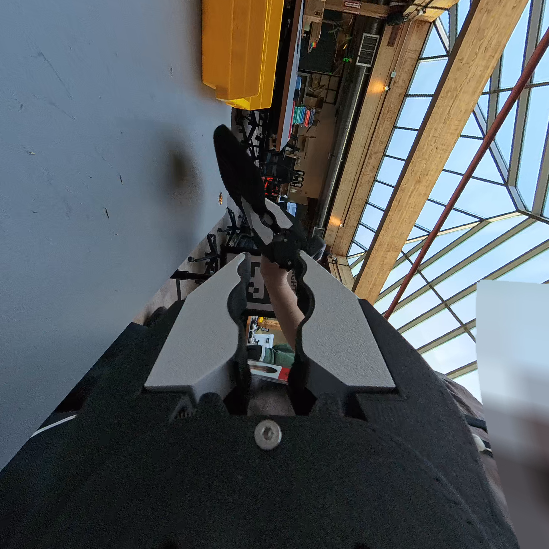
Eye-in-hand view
### Compare the depth of the point at x=50, y=374 and the point at x=234, y=221; which is closer to the camera?
the point at x=50, y=374

### I'd like to know which is nearer the camera: the point at x=245, y=230 or the point at x=53, y=301.
the point at x=53, y=301

### How far does the camera sit from the point at x=137, y=180?
10.8 inches

